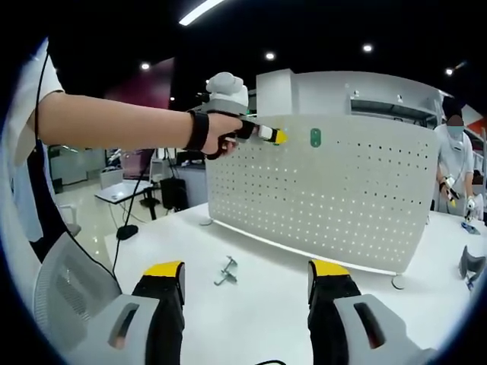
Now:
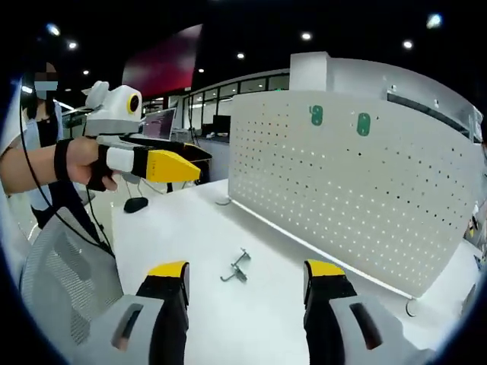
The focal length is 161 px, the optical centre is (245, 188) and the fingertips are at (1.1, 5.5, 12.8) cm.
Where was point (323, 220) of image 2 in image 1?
[303, 226]
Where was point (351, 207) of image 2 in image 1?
[326, 210]
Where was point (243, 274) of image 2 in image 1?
[233, 277]
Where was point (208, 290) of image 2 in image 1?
[203, 294]
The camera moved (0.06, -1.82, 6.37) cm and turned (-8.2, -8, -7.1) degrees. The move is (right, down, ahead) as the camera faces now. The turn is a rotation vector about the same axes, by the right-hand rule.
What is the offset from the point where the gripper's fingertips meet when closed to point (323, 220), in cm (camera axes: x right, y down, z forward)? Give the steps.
Same point in image 1: (303, 226)
Lens distortion: small
Corrected for the turn = (303, 226) rotated by (8.2, 8, 7.1) degrees = (324, 212)
Shift in y = 212 - 220 = -8 px, too small to triangulate
Depth by eye ~ 33.5 cm
Right of the camera ~ 17.9 cm
Down from the camera ~ 7.5 cm
Offset = (right, down, depth) - fingertips = (17.9, 7.5, 33.5) - (1.1, 5.5, 12.8) = (16.8, 2.0, 20.7) cm
Would the fingertips close on that exact spot? no
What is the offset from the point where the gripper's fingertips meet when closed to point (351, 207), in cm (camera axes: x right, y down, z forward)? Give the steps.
Same point in image 1: (326, 210)
Lens distortion: too large to triangulate
Depth by eye ~ 27.8 cm
Right of the camera ~ 21.8 cm
Down from the camera ~ 4.1 cm
Offset = (right, down, depth) - fingertips = (21.8, 4.1, 27.8) - (1.1, 5.5, 12.8) = (20.7, -1.4, 15.0) cm
Would the fingertips close on that exact spot? no
